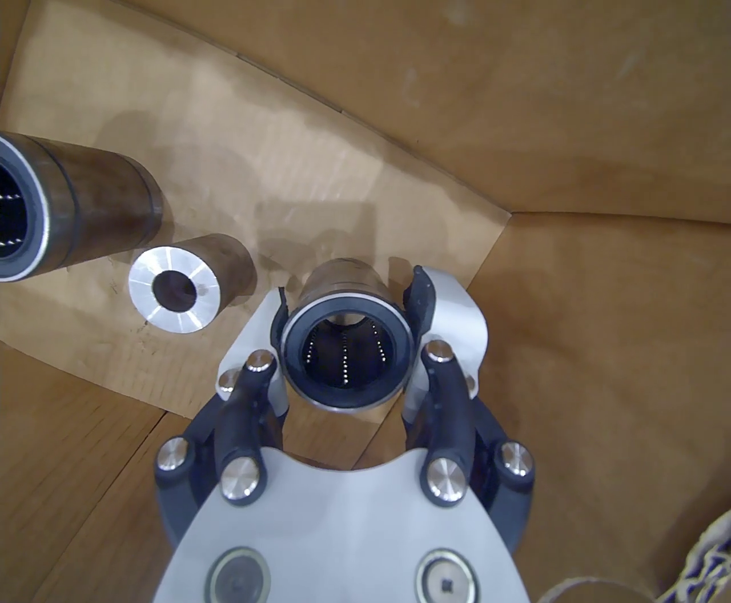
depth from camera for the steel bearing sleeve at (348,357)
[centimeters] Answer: 11.7 cm
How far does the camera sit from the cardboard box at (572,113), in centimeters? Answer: 6.2 cm
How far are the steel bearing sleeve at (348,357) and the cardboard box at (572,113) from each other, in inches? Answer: 4.2 in
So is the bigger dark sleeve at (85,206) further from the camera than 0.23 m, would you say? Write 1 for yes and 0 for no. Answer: 0
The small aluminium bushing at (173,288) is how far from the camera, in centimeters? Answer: 11.7 cm
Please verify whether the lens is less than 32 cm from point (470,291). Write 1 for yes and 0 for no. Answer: 1
